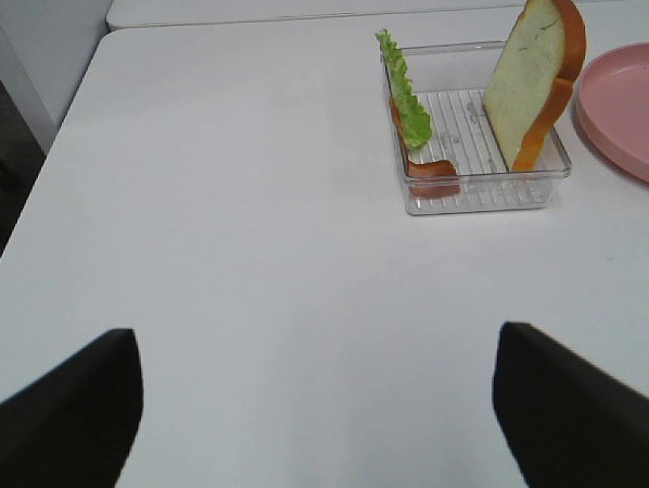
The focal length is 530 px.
direct distance the point at column 87, row 435–the lettuce leaf near column 405, row 98 ... 0.434 m.
dist the point at column 334, row 133 to the point at column 4, row 285 ... 0.323 m.
the point at column 1, row 389 observed depth ... 0.381 m.
the point at column 80, row 191 depth from viewpoint ... 0.498 m.
less depth (the point at column 334, row 133 vs the point at column 4, row 285) ... The point at column 4, row 285.
the lettuce leaf near column 405, row 98 camera range ... 0.480 m.
the point at column 541, row 339 vs the point at column 14, row 169 nearer ... The point at column 541, row 339.
